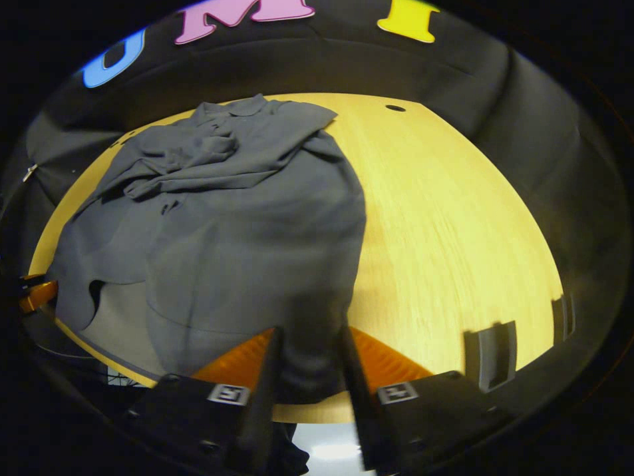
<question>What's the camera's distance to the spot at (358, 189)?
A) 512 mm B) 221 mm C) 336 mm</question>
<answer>B)</answer>
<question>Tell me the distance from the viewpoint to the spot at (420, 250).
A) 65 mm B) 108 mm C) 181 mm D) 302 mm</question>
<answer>C)</answer>
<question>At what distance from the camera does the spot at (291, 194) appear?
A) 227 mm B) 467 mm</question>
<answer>A)</answer>
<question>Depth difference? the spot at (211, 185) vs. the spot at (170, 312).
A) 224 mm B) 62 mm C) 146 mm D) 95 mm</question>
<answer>D)</answer>
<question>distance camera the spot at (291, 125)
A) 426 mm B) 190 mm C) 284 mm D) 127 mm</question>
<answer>C)</answer>
